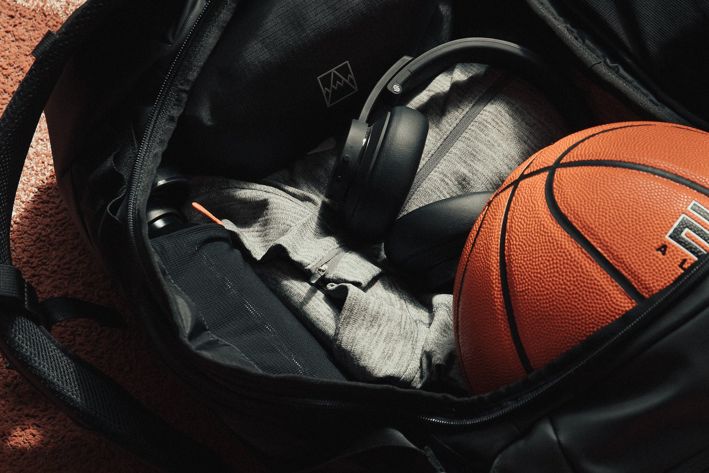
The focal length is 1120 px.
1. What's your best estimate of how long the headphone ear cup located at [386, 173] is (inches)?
3.9in
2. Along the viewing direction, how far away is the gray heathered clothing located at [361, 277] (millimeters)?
802mm
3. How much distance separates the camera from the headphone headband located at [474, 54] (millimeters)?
853mm
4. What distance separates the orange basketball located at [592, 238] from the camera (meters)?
0.689m
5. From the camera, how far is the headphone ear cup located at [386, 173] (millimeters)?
783mm
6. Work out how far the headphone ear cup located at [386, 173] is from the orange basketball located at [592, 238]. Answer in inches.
6.5in
